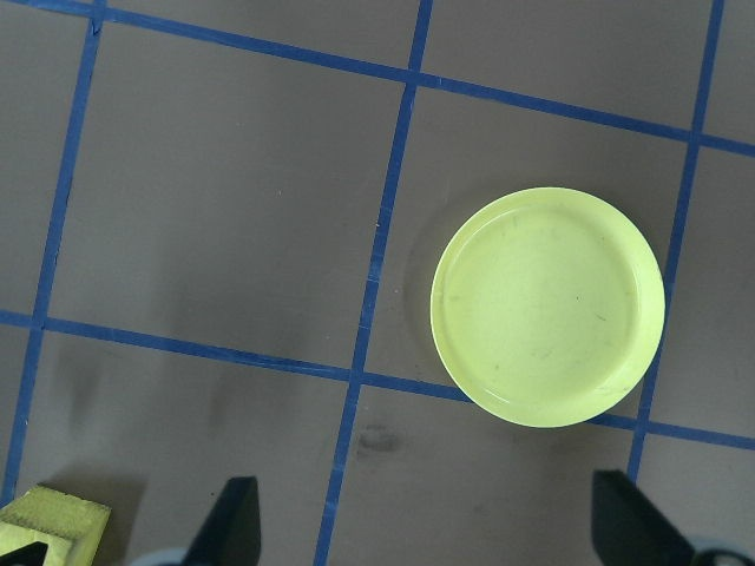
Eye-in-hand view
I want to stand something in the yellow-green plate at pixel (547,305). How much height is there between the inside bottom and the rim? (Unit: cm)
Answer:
1.2 centimeters
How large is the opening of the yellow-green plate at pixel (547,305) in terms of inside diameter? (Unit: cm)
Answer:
17.2 centimeters
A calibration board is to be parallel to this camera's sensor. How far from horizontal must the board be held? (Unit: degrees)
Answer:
4 degrees
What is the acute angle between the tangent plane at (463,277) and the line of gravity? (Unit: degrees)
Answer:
87 degrees
